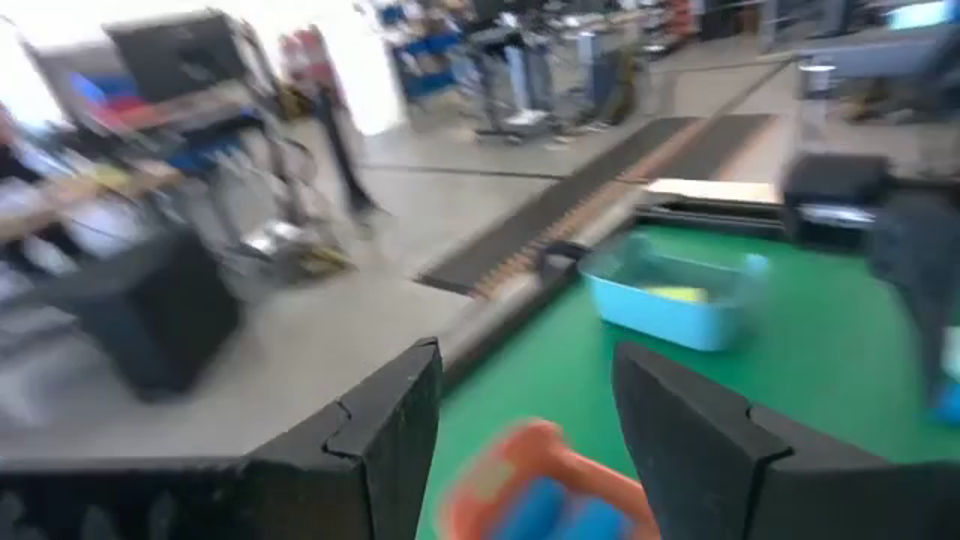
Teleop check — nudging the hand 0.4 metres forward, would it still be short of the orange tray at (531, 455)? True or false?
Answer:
False
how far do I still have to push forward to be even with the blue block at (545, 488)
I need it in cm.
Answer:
~15.6 centimetres
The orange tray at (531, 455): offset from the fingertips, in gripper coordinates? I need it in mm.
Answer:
Right by 22 millimetres, down by 177 millimetres and forward by 177 millimetres
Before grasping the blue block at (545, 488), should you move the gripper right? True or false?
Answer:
True
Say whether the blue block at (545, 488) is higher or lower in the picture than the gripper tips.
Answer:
Lower
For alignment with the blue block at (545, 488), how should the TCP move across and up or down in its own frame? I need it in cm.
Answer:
Right by 2.9 centimetres and down by 18.6 centimetres
